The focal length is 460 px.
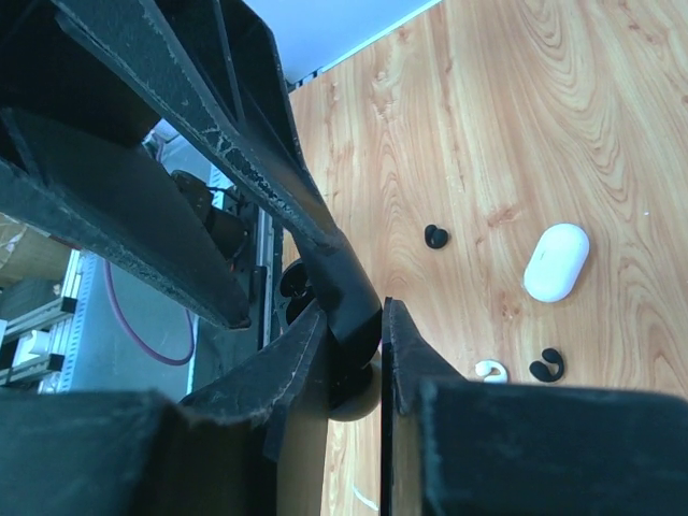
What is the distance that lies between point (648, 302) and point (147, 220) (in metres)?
0.351

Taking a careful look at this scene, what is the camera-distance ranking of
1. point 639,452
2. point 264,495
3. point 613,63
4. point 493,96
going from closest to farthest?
point 639,452 → point 264,495 → point 613,63 → point 493,96

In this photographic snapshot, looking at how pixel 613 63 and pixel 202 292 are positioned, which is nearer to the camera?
pixel 202 292

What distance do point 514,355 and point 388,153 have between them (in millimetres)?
279

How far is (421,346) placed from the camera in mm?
99

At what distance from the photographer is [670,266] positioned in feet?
1.081

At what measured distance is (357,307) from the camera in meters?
0.128

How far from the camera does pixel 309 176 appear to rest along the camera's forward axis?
0.434 ft

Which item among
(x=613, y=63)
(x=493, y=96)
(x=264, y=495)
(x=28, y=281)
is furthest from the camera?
(x=28, y=281)

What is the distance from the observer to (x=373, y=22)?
65.6 centimetres

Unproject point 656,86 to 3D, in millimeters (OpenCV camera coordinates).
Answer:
(268, -147, 377)

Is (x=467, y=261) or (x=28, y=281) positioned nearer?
(x=467, y=261)

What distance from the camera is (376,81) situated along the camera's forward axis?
601 mm

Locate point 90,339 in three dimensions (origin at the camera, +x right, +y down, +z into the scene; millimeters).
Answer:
(-448, 144, 841)

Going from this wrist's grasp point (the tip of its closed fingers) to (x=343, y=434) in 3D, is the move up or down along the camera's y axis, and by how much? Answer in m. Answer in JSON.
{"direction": "down", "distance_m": 0.158}

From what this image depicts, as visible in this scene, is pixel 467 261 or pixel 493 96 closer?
pixel 467 261

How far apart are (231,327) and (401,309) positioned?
0.150 feet

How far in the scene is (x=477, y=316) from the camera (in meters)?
0.411

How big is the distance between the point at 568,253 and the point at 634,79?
177mm

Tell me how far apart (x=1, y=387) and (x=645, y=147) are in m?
1.174

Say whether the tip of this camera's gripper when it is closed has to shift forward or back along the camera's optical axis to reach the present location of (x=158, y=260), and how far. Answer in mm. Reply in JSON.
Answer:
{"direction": "back", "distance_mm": 33}

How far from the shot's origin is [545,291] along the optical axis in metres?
0.360

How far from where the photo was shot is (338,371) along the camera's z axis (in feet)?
0.425

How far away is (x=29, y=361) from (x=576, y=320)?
99.0 centimetres

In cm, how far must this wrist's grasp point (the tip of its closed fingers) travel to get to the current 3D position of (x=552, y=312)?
28.1

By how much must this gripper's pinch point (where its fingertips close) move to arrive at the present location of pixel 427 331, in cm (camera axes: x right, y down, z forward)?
(7.8, 5.3, 28.9)

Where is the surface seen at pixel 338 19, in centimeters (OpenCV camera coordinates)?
(-0.8, -35.2, 67.9)
